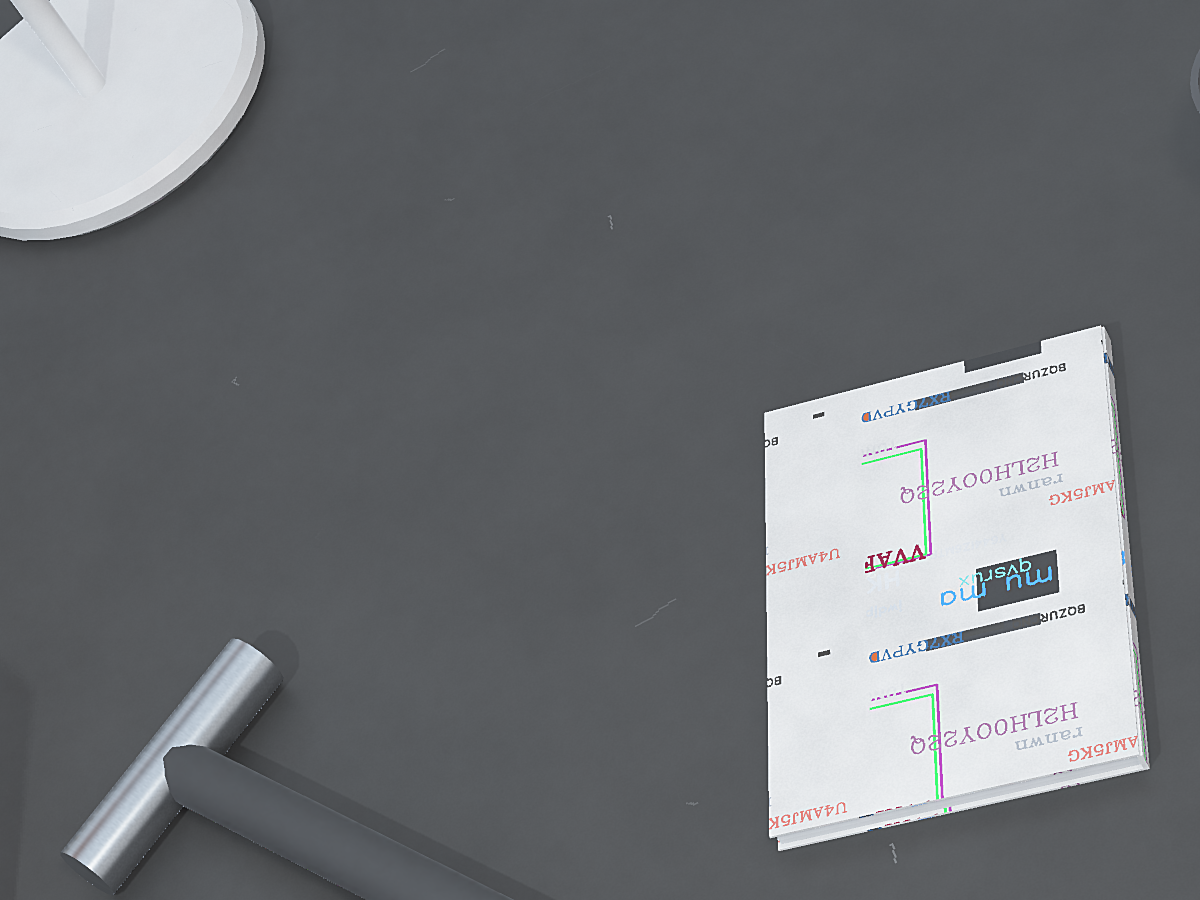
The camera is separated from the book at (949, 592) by 1.43 m.
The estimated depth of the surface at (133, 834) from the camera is 1.51 m.
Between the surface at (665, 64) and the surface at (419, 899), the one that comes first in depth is the surface at (419, 899).
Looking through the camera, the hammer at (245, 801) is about 1.48 m away.
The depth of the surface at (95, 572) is 1.64 m.
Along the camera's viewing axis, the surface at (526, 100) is 1.72 m out.
